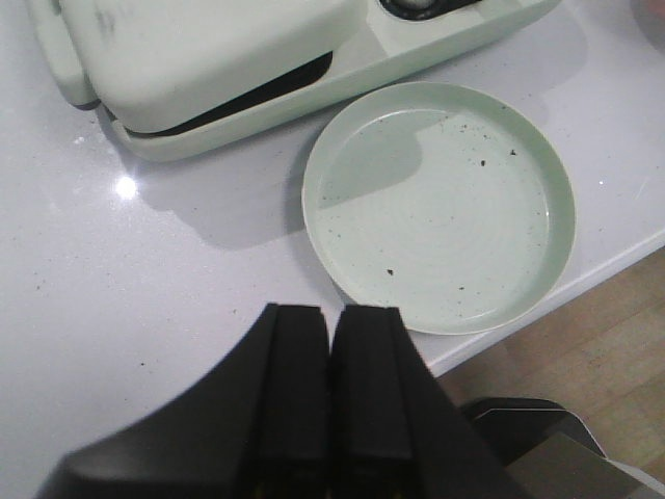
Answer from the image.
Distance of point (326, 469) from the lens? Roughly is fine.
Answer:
71 millimeters
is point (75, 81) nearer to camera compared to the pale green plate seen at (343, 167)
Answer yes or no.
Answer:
Yes
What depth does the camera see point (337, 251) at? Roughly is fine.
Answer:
351 millimeters
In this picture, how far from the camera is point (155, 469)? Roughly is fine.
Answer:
61 millimeters
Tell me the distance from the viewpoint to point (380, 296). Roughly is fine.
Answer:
341 millimeters
